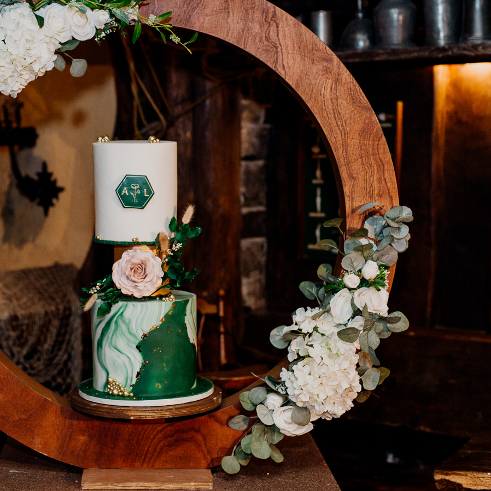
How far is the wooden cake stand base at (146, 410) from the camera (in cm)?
160.5
